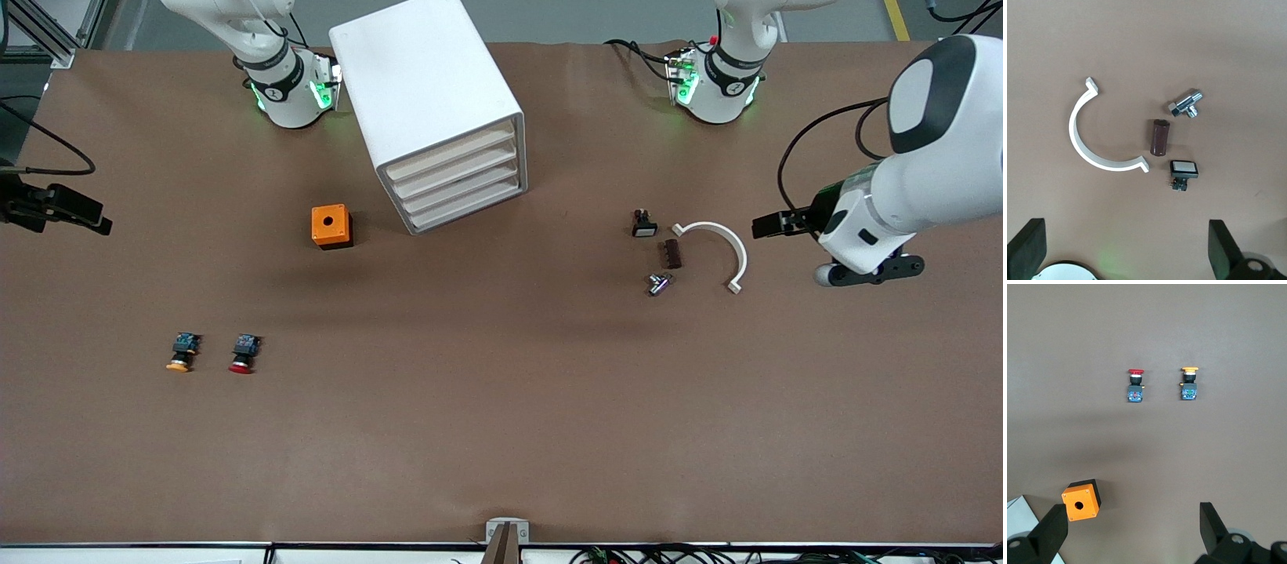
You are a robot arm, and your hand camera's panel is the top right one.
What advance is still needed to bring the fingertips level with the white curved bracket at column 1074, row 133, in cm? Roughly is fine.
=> Still 32 centimeters.
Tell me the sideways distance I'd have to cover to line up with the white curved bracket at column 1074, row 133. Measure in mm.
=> Should be 113 millimeters to the left.
